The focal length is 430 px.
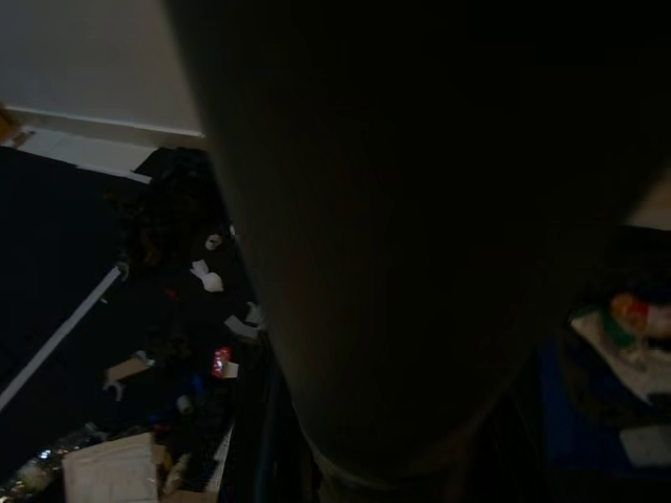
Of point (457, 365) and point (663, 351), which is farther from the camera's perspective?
point (663, 351)

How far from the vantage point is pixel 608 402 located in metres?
0.72

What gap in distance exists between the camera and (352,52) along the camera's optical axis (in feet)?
0.12

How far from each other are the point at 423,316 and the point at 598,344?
2.912 feet

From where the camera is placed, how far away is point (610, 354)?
760mm

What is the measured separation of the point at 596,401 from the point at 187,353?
0.79 m

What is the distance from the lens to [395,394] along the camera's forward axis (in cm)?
5.2

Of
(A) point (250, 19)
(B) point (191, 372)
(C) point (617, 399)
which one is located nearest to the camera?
(A) point (250, 19)

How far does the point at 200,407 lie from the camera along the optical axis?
2.727 feet

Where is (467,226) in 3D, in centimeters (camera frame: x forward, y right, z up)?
(4.0, 1.2, 0.2)

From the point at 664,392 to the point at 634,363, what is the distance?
0.197ft

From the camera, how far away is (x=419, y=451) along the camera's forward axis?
0.197 feet

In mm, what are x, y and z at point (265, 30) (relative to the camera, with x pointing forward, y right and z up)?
(37, -6, 20)

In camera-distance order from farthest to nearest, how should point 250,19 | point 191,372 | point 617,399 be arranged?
1. point 191,372
2. point 617,399
3. point 250,19

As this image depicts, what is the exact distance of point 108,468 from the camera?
2.534 feet

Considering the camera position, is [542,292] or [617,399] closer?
[542,292]

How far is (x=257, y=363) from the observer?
76 millimetres

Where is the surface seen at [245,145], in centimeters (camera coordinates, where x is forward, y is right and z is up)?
(4.1, -0.9, 1.0)

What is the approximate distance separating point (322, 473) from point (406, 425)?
21mm

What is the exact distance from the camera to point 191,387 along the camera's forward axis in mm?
858

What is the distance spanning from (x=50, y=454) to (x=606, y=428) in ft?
3.37

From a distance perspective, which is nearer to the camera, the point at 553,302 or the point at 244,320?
the point at 553,302

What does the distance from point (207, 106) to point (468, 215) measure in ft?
0.09
